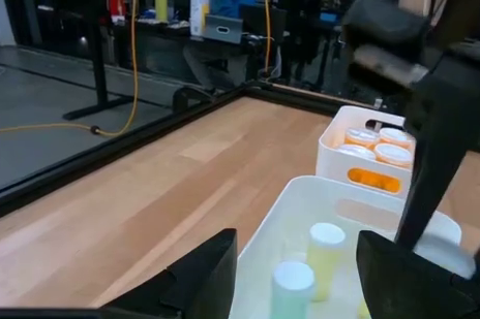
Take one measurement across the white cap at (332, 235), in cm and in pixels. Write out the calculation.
Physical size: about 2.6 cm
Edges: (310, 235), (345, 235)
Size in pixels = 345 - 310 = 35 px
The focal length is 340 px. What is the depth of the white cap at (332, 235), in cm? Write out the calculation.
Distance = focal length * physical size / size in pixels = 340 * 2.6 / 35 = 25.3 cm
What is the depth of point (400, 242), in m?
0.149
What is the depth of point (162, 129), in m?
0.536
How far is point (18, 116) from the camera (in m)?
2.733
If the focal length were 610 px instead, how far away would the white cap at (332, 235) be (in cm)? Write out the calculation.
Distance = focal length * physical size / size in pixels = 610 * 2.6 / 35 = 45.3 cm
